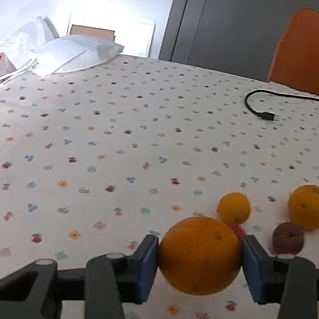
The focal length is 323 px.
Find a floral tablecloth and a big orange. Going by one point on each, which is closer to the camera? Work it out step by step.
Floral tablecloth: pixel (85, 154), depth ~ 26.4 cm
Big orange: pixel (199, 254), depth ~ 12.8 cm
Depths: 12.8 < 26.4
Answer: big orange
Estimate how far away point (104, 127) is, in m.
0.306
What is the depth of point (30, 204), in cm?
20.3
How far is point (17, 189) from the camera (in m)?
0.209
